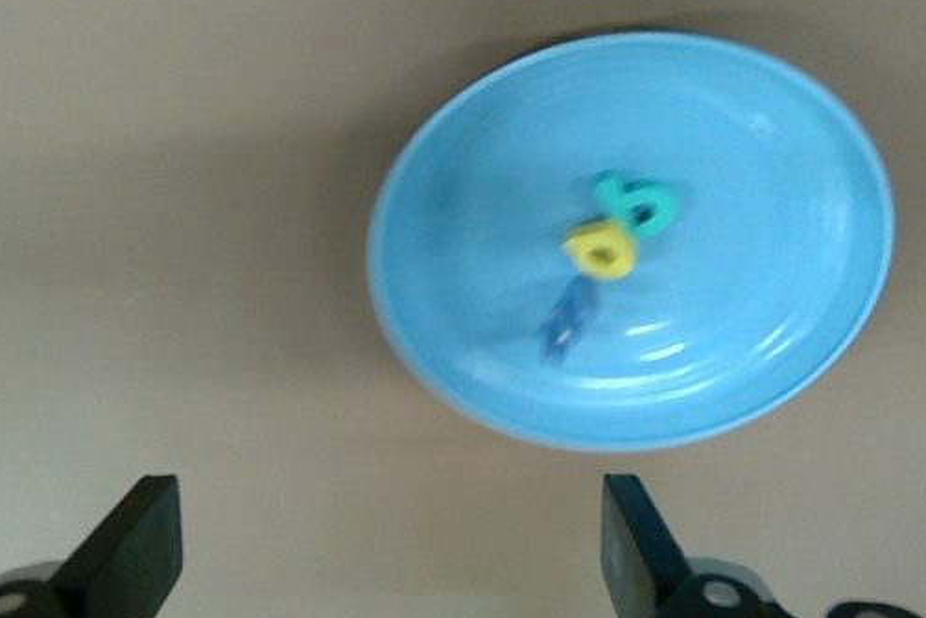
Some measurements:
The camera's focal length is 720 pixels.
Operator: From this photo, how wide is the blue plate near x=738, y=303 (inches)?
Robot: 7.6 inches
